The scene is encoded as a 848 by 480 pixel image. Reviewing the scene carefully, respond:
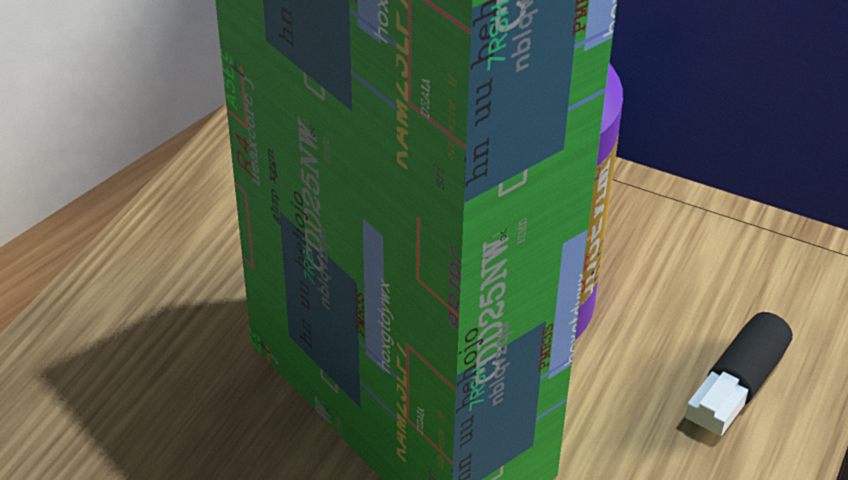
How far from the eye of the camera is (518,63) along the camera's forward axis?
28.3cm

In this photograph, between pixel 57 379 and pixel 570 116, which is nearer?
pixel 570 116

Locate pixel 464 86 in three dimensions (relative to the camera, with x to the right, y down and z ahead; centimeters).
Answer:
(0.8, -3.0, 27.9)

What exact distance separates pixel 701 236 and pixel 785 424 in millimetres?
80

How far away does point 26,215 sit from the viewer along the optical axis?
93.9cm

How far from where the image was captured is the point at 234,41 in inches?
13.88

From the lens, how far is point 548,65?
29.0 cm

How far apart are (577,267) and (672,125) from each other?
0.527 meters

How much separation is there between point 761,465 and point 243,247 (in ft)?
0.520

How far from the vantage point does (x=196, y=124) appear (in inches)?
40.43

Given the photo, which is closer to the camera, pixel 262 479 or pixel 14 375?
pixel 262 479

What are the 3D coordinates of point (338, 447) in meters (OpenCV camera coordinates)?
(-0.024, 0.059, 0.409)

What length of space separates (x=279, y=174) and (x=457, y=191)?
3.17 inches

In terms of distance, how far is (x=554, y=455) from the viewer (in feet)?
1.291

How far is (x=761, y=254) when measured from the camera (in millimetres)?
469

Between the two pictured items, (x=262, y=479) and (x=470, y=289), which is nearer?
(x=470, y=289)

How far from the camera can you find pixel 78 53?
907 mm
